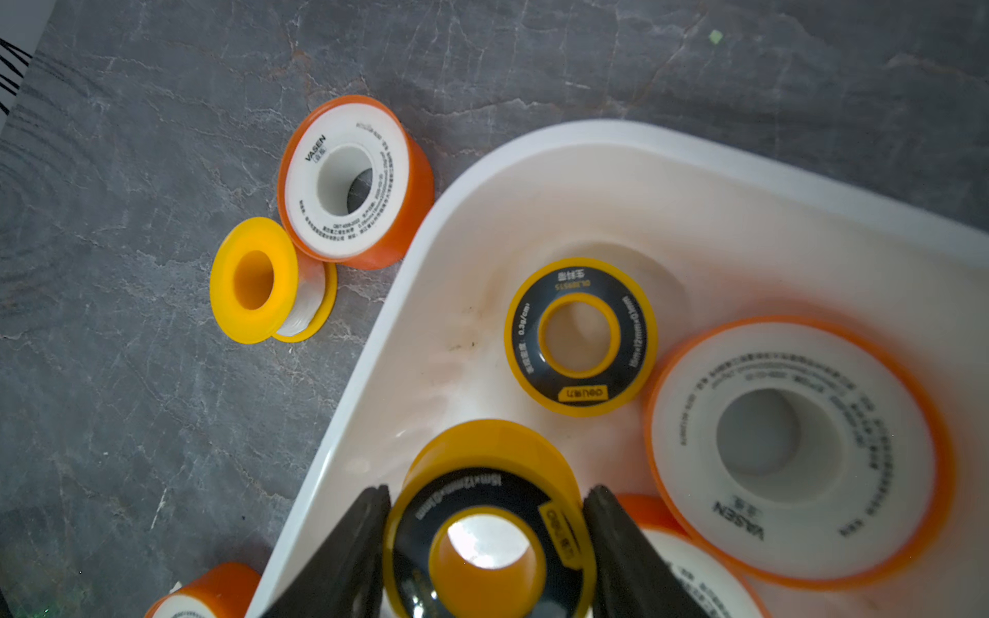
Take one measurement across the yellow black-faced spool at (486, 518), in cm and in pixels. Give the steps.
Real size ≈ 4.6 cm
Edges: (388, 518), (583, 518)
Size in the image = 583 - 388 = 195 px
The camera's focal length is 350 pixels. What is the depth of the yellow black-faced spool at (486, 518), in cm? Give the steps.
Distance = focal length · real size / size in the image = 350 · 4.6 / 195 = 8.3 cm
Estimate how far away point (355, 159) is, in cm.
16.8
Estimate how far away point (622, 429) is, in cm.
13.5
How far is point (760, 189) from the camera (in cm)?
7.6
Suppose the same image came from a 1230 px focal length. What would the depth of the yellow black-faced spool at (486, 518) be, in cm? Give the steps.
Distance = focal length · real size / size in the image = 1230 · 4.6 / 195 = 29.0 cm
